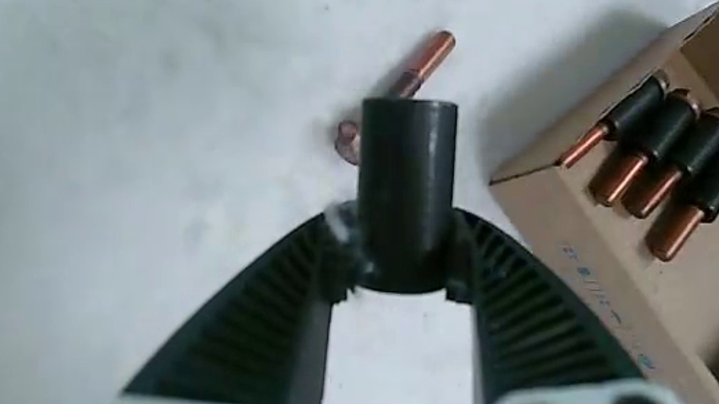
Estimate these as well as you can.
Find a copper bolt and give the pixel. -> (405, 80)
What's the biggest dimension of the black sleeve at (405, 175)? Reply in plain English. -> The span of the black sleeve at (405, 175) along its longest direction is 38 mm.
Where in the image do you see the box, and how far from the camera (in mm)? -> (588, 217), 217 mm
